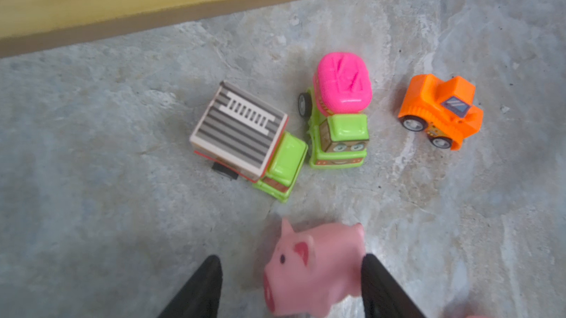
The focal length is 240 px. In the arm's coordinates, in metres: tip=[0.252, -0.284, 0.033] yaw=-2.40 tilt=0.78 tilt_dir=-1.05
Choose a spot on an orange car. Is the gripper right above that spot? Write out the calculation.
Orange car: pixel (440, 109)
Spot straight below the gripper: (288, 268)
Error right in the picture: about 0.088 m
Error up in the picture: about 0.070 m
Picture right, in the arm's axes = (cos(yaw), sin(yaw)) = (cos(-2.40), sin(-2.40)) = (-0.737, -0.675)
Picture up, in the arm's axes = (-sin(yaw), cos(yaw)) = (0.675, -0.737)
Move = error right * picture right + error up * picture up = 0.088 * (-0.737, -0.675) + 0.070 * (0.675, -0.737) = (-0.018, -0.111) m
Goal = tip + move = (0.252, -0.284) + (-0.018, -0.111) = (0.234, -0.395) m
Distance to move = sqrt((-0.018)^2 + (-0.111)^2) = 0.112 m
Lined up (within 0.02 m)? 0.112 >= 0.02, so no
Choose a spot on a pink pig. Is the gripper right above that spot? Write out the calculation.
Pink pig: pixel (313, 270)
Spot straight below the gripper: (288, 268)
Error right in the picture: about 0.008 m
Error up in the picture: about 0.000 m
Picture right, in the arm's axes = (cos(yaw), sin(yaw)) = (cos(-2.40), sin(-2.40)) = (-0.737, -0.675)
Picture up, in the arm's axes = (-sin(yaw), cos(yaw)) = (0.675, -0.737)
Move = error right * picture right + error up * picture up = 0.008 * (-0.737, -0.675) + 0.000 * (0.675, -0.737) = (-0.006, -0.005) m
Goal = tip + move = (0.252, -0.284) + (-0.006, -0.005) = (0.246, -0.289) m
Distance to move = sqrt((-0.006)^2 + (-0.005)^2) = 0.008 m
Lined up (within 0.02 m)? 0.008 < 0.02, so yes
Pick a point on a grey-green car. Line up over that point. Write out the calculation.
Grey-green car: pixel (247, 138)
Spot straight below the gripper: (288, 268)
Error right in the picture: about -0.019 m
Error up in the picture: about 0.044 m
Picture right, in the arm's axes = (cos(yaw), sin(yaw)) = (cos(-2.40), sin(-2.40)) = (-0.737, -0.675)
Picture up, in the arm's axes = (-sin(yaw), cos(yaw)) = (0.675, -0.737)
Move = error right * picture right + error up * picture up = -0.019 * (-0.737, -0.675) + 0.044 * (0.675, -0.737) = (0.044, -0.020) m
Goal = tip + move = (0.252, -0.284) + (0.044, -0.020) = (0.296, -0.304) m
Distance to move = sqrt(0.044^2 + (-0.020)^2) = 0.048 m
Lined up before the move (within 0.02 m)? 0.048 >= 0.02, so no
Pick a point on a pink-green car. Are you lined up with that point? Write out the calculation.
Pink-green car: pixel (340, 112)
Spot straight below the gripper: (288, 268)
Error right in the picture: about 0.023 m
Error up in the picture: about 0.060 m
Picture right, in the arm's axes = (cos(yaw), sin(yaw)) = (cos(-2.40), sin(-2.40)) = (-0.737, -0.675)
Picture up, in the arm's axes = (-sin(yaw), cos(yaw)) = (0.675, -0.737)
Move = error right * picture right + error up * picture up = 0.023 * (-0.737, -0.675) + 0.060 * (0.675, -0.737) = (0.024, -0.060) m
Goal = tip + move = (0.252, -0.284) + (0.024, -0.060) = (0.276, -0.344) m
Distance to move = sqrt(0.024^2 + (-0.060)^2) = 0.065 m
Lined up (within 0.02 m)? 0.065 >= 0.02, so no
